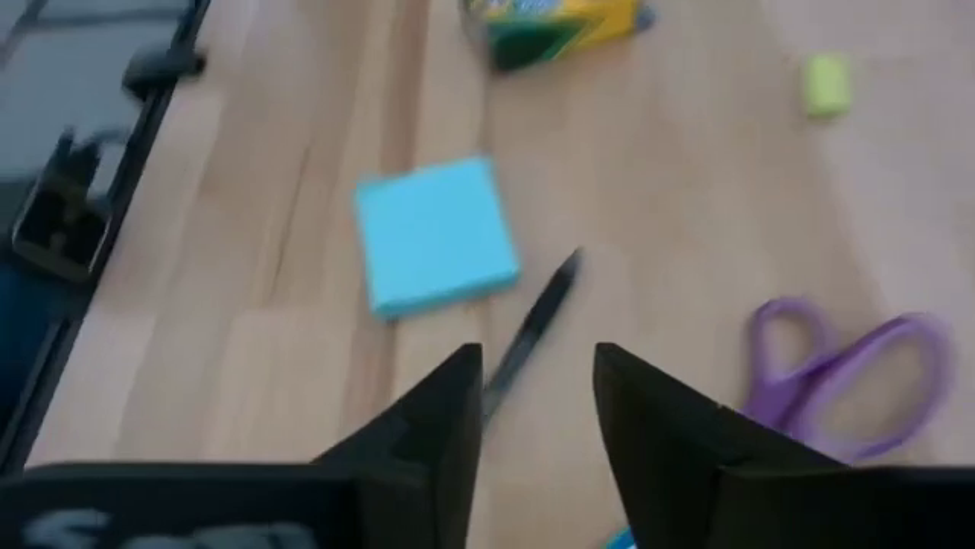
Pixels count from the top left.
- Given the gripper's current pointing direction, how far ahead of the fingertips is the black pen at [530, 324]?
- 0.125 m
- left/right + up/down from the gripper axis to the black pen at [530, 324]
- Right 0.009 m, then down 0.052 m
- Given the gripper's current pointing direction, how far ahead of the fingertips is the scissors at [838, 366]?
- 0.094 m
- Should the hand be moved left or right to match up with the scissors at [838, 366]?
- Right
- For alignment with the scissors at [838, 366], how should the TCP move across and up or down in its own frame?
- Right 0.144 m, then down 0.058 m
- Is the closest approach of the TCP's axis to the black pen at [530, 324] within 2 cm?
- Nope
